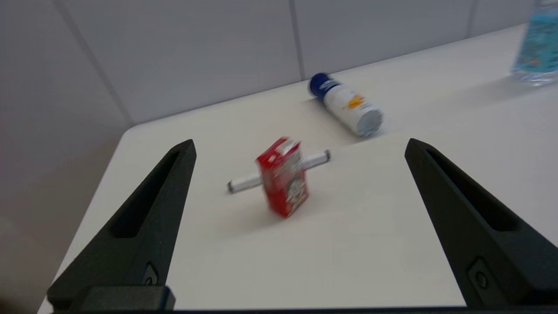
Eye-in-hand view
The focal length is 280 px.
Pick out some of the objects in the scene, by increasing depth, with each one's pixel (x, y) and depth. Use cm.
- red box: [283, 176]; 30.9 cm
- white marker: [253, 180]; 39.1 cm
- white bottle: [363, 117]; 40.7 cm

